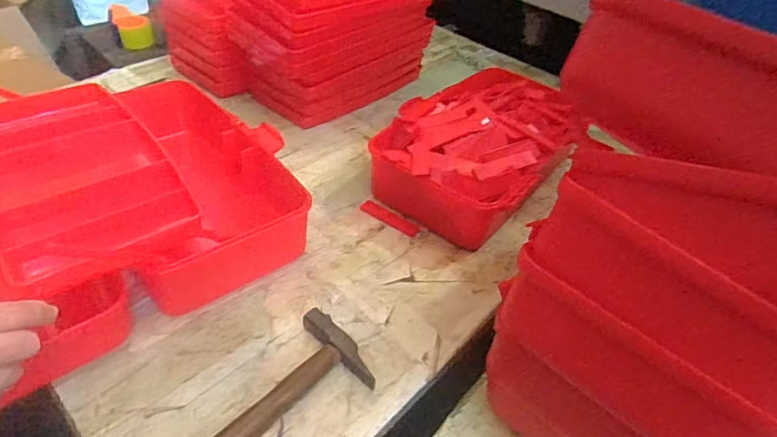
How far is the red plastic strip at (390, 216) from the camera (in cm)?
67.6
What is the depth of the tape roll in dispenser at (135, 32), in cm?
129.1
